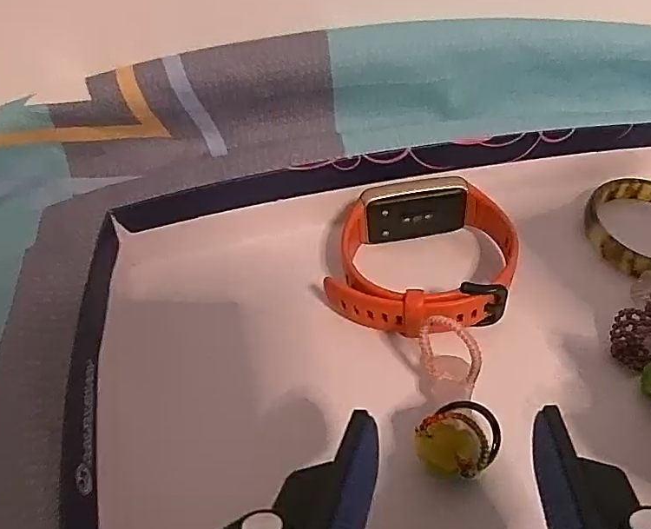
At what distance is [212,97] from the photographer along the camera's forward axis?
291 millimetres

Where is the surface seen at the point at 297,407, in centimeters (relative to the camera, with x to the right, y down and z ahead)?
(-1.0, 4.6, 16.9)

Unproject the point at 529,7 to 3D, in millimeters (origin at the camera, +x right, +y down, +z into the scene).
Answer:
(118, -162, 286)

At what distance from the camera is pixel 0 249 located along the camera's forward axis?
0.256 m

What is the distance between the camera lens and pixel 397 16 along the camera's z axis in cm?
28.9

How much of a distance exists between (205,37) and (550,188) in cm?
20.9

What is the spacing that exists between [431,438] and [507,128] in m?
0.212

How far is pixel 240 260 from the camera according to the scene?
0.218 meters

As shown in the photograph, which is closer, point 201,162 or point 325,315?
point 325,315

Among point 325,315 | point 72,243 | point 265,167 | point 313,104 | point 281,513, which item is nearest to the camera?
point 281,513

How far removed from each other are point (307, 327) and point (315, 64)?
161 mm

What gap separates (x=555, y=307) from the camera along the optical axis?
0.603 feet

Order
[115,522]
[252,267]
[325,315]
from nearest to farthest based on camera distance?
[115,522] < [325,315] < [252,267]

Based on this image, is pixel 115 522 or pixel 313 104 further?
pixel 313 104

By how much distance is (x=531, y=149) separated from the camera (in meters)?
0.221

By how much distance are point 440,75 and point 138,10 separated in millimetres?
182

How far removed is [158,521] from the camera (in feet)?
0.478

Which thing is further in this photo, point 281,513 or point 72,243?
point 72,243

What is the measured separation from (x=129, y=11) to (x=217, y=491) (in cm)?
25.5

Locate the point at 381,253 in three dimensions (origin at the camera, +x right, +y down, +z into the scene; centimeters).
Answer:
(2.2, -0.5, 21.3)

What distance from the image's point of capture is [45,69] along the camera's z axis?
0.282m

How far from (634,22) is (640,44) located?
2.0 cm

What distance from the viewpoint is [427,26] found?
0.937ft
